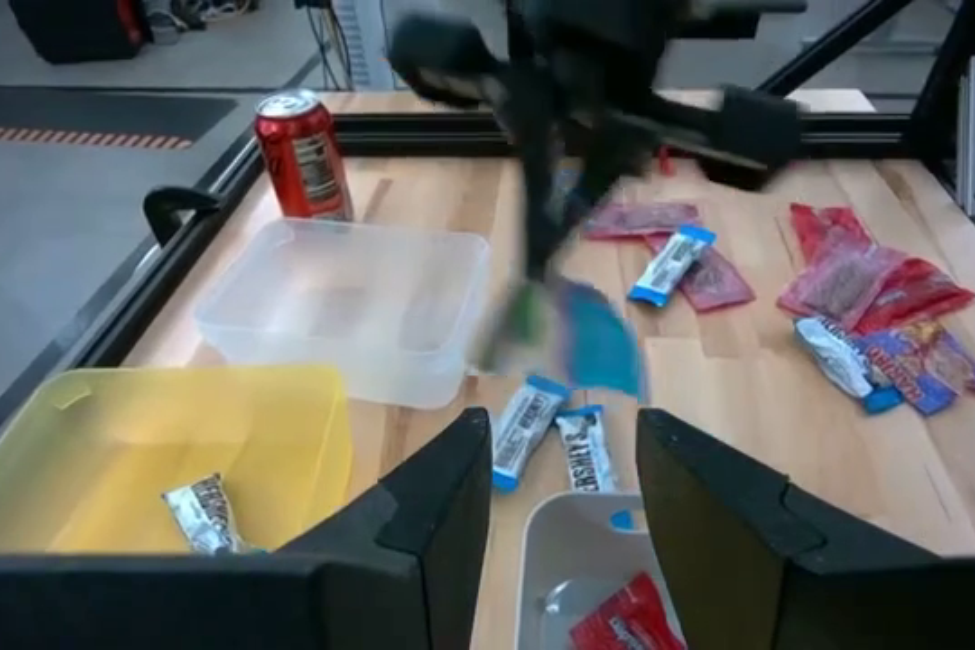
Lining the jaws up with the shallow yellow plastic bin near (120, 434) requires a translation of 27.2 cm to the left and 14.1 cm down.
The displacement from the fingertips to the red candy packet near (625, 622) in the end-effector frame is 4.6 cm to the right, 18.2 cm down and 12.9 cm forward.
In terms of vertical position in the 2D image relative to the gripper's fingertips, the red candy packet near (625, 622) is further down.
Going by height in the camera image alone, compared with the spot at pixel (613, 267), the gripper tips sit lower.
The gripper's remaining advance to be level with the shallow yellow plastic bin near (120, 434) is 24.2 cm.
